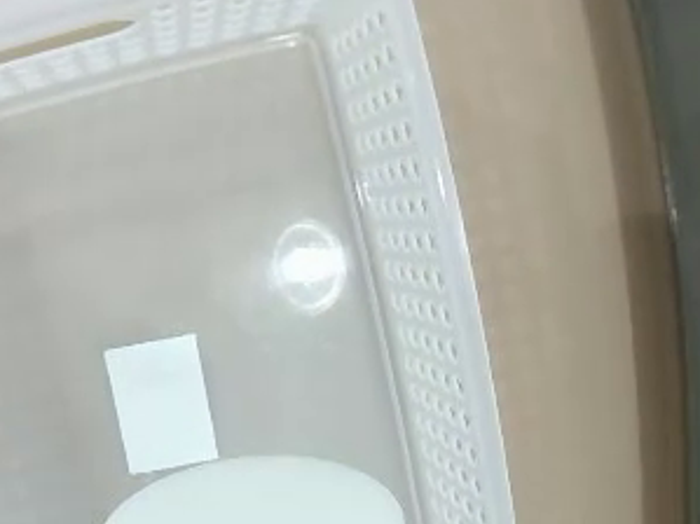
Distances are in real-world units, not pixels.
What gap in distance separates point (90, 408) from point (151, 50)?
134mm

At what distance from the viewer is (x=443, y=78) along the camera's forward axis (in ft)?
1.074

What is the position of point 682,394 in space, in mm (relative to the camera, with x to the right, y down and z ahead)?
(148, 54, 355)

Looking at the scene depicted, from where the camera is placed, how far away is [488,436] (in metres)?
0.260

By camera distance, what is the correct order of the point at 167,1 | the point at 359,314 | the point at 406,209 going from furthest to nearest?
the point at 359,314
the point at 406,209
the point at 167,1

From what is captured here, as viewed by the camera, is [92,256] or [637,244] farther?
[637,244]

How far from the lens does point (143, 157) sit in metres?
0.304

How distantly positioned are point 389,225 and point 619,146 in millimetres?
115

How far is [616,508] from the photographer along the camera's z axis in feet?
1.179

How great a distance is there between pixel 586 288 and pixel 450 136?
3.34 inches

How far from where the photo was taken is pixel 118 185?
0.992 feet

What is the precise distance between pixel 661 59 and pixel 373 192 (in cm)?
14.4

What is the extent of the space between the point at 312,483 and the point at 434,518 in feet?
0.661

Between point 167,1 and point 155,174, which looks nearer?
point 167,1

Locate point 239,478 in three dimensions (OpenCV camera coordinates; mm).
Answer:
(-18, 36, 136)

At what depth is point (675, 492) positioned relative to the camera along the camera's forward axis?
0.367 meters

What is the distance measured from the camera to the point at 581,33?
33.8 cm

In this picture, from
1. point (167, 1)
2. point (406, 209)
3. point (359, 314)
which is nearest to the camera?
point (167, 1)

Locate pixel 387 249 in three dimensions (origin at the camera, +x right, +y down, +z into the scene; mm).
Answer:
(14, -5, 311)

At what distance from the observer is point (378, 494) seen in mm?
133

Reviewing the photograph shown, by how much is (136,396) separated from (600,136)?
214 millimetres

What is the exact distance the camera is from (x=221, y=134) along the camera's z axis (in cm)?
30.9

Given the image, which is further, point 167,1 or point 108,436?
point 108,436
